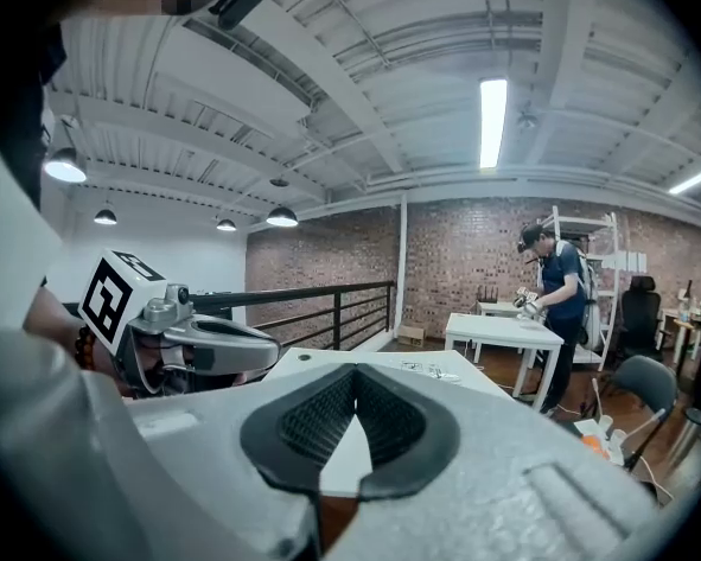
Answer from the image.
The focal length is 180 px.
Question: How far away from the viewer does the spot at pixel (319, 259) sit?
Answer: ~4.104 m

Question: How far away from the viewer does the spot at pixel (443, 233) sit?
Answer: ~2.689 m

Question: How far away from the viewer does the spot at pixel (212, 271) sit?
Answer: ~4.956 m

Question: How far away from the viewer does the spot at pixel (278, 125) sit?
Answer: ~1.499 m

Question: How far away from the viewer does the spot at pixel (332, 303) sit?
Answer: ~3.923 m

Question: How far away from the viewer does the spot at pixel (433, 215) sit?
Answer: ~2.757 m

